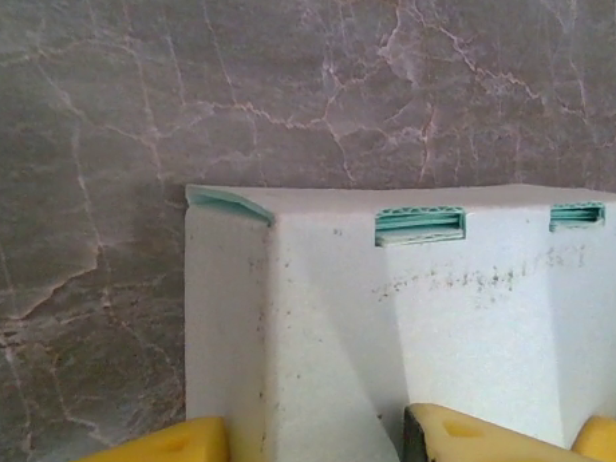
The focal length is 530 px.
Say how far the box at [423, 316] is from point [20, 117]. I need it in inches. 3.1
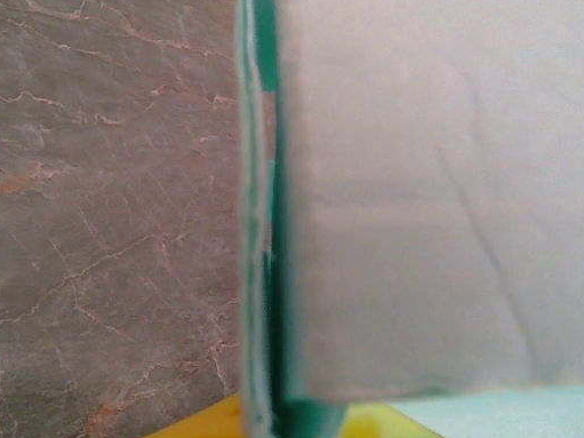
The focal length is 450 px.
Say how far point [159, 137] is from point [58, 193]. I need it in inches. 2.9
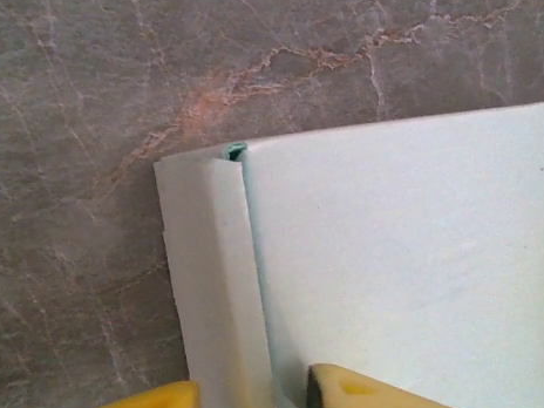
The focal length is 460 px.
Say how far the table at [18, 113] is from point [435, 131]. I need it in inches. 3.7
